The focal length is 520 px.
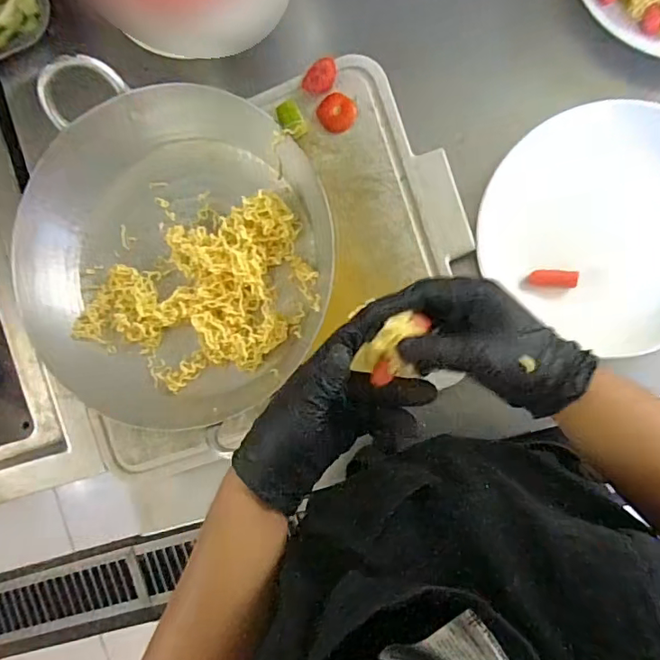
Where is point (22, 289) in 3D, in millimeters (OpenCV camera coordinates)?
(-310, -38, 542)

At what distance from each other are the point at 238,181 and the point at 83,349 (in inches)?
9.56

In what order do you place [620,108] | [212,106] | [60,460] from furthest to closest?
[60,460]
[212,106]
[620,108]

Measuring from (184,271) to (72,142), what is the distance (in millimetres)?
162

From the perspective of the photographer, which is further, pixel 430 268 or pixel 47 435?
pixel 47 435

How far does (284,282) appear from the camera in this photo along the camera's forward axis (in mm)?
539

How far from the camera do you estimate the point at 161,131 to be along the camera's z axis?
0.56 meters

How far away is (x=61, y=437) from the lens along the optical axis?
639 millimetres

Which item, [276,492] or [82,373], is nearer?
[276,492]

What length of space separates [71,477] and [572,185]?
0.64 metres

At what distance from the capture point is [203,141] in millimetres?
565

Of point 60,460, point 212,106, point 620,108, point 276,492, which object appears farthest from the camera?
point 60,460

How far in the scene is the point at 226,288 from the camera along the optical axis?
1.756 feet

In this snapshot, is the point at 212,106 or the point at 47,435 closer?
the point at 212,106

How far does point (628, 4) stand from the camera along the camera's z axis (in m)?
0.50

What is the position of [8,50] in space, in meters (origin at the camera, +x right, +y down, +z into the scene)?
(-0.375, -0.323, 0.662)

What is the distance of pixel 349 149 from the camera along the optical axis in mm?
545

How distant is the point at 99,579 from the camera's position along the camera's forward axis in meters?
1.63

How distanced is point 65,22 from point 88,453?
0.51 m

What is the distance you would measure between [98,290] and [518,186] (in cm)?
44.6

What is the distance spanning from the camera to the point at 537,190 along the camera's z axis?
50.1 cm

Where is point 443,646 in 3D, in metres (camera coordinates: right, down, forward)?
(0.049, 0.138, 0.209)

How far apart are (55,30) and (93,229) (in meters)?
0.27
